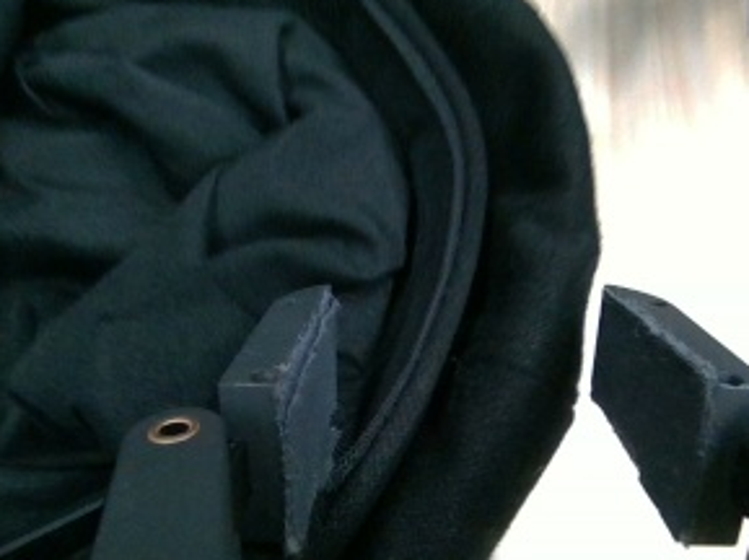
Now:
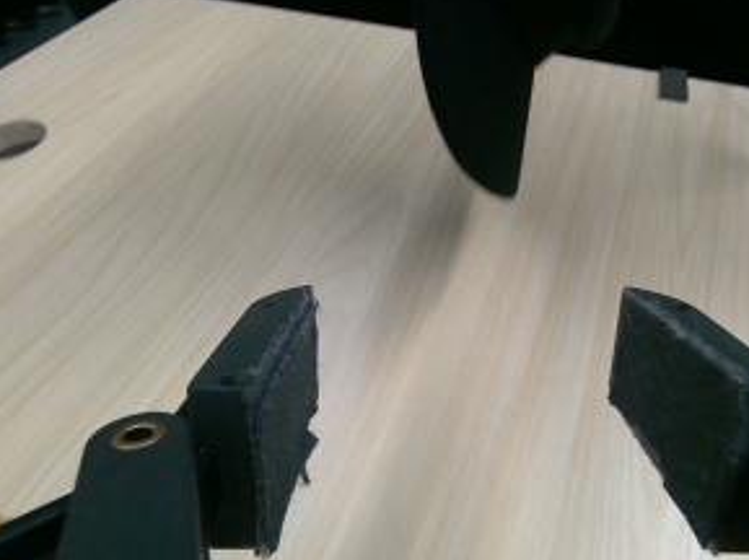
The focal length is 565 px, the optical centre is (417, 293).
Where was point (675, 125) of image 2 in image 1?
out of view
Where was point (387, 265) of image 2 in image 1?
hidden
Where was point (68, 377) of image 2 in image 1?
out of view
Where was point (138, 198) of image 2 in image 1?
out of view
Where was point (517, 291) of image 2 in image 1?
hidden
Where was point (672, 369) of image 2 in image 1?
on the gripper
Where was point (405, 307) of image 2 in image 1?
hidden
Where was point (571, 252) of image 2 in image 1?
hidden
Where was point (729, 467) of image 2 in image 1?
on the gripper
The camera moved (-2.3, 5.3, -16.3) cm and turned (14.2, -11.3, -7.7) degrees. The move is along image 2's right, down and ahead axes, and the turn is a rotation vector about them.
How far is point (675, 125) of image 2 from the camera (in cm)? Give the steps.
In image 1: out of view, so can't triangulate
Depth by eye: about 40.1 cm
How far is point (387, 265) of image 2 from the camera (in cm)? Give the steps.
In image 1: hidden, so can't triangulate
Depth by eye: about 31.2 cm
